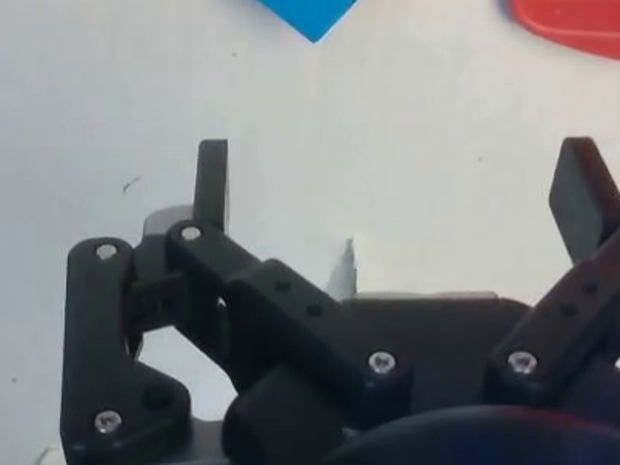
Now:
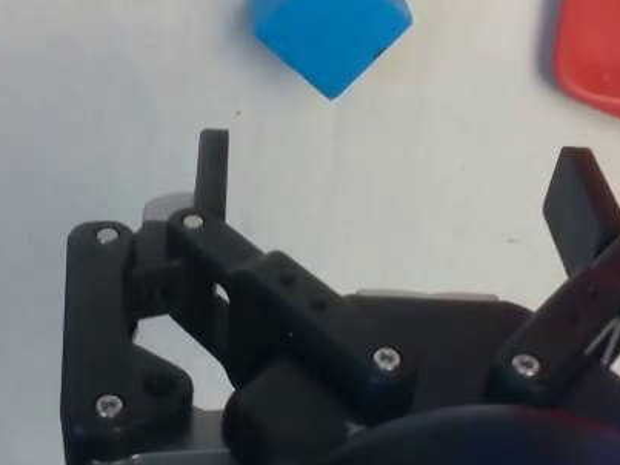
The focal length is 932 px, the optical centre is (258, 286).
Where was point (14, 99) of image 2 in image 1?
[36, 49]
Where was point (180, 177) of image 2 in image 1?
[185, 113]
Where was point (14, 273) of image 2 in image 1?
[42, 203]
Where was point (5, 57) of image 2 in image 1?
[27, 13]
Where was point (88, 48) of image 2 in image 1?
[99, 2]
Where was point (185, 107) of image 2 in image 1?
[187, 51]
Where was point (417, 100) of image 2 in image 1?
[392, 38]
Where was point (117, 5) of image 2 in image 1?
out of view
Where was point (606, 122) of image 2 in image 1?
[561, 51]
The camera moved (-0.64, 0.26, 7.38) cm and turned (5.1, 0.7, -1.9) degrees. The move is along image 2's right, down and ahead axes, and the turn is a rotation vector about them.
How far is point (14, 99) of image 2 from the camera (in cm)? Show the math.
In image 1: (36, 49)
Lens distortion: small
Corrected for the turn = (36, 49) rotated by (-5.1, -0.7, 1.9) degrees = (35, 128)
Parallax in y = 128 - 99 = 29 px
Pixels from centre = 128 - 286 = -158 px
Depth = (focal length * move down - pixels from centre * move ahead) / parallax = (932 * 0.26 - (-158) * 7.38) / 29 = (242.32 - (-1166.04)) / 29 = 1408.36 / 29 = 48.6 cm
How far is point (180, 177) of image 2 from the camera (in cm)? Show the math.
In image 1: (185, 113)
Lens distortion: small
Corrected for the turn = (185, 113) rotated by (-5.1, -0.7, 1.9) degrees = (179, 195)
Parallax in y = 195 - 177 = 18 px
Pixels from centre = 195 - 286 = -91 px
Depth = (focal length * move down - pixels from centre * move ahead) / parallax = (932 * 0.26 - (-91) * 7.38) / 18 = (242.32 - (-671.58)) / 18 = 913.9 / 18 = 50.8 cm
